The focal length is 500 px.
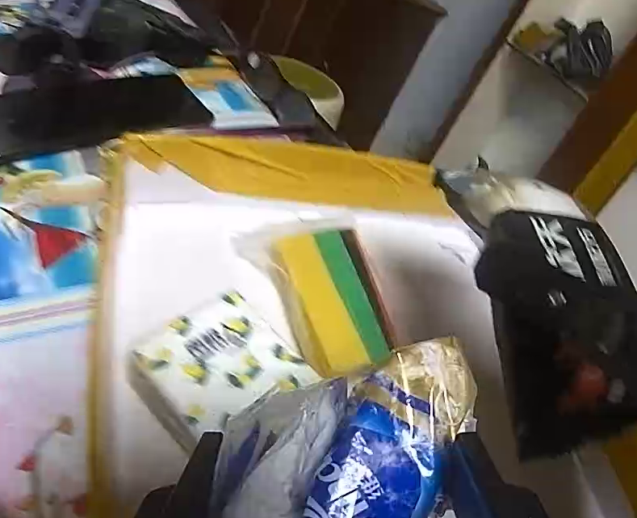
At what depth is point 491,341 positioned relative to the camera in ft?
0.868

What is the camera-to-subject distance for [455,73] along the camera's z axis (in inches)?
57.43

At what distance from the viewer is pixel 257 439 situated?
107 mm

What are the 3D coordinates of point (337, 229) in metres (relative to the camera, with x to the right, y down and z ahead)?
(0.010, -0.015, 0.257)

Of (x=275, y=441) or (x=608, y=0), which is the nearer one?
(x=275, y=441)

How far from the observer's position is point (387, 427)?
10.3cm

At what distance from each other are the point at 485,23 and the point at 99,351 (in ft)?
4.992

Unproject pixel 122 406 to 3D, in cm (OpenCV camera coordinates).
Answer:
(-7.5, 5.4, 17.2)

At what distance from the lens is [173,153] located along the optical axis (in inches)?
9.45

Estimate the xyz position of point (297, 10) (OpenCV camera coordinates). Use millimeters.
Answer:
(-64, -700, 1270)

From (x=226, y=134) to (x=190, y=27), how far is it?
0.442ft

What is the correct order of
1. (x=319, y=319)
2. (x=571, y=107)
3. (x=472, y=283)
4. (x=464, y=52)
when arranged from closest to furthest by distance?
(x=319, y=319), (x=472, y=283), (x=571, y=107), (x=464, y=52)

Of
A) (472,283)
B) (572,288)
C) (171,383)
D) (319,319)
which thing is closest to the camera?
(572,288)

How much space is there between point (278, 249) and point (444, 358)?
13.3 centimetres

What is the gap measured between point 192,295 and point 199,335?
0.154 ft

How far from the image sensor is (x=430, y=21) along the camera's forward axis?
1.436 metres

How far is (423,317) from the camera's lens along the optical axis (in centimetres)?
25.8

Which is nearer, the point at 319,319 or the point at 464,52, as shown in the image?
the point at 319,319

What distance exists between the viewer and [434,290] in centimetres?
27.7

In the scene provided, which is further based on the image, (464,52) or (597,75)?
(464,52)

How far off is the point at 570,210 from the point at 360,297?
0.334 ft

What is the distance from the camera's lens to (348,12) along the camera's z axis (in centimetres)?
128.2

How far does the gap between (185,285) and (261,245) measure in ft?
0.152
